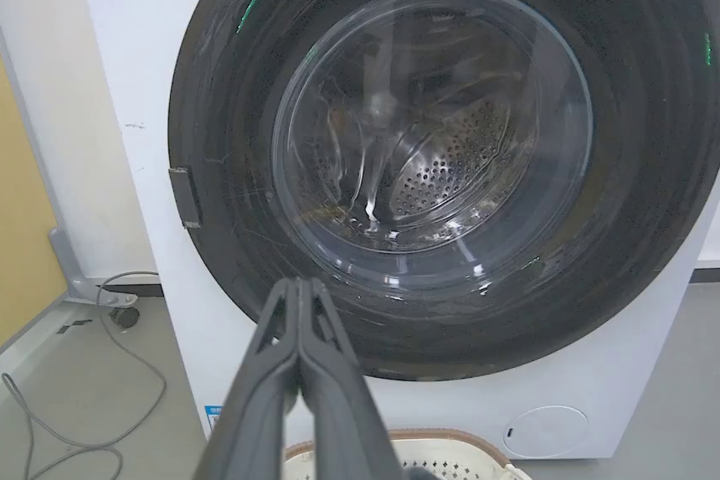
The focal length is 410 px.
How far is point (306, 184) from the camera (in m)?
0.455
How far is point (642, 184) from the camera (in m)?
0.360
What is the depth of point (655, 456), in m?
0.609
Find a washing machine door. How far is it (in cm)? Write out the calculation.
Location: (645, 185)
Endpoints: (172, 178), (713, 178)
Span in the image = 713 - 172 = 541 px
Real span: about 48.7 cm
Distance = focal length * real span / span in the image = 410 * 48.7 / 541 = 36.9 cm
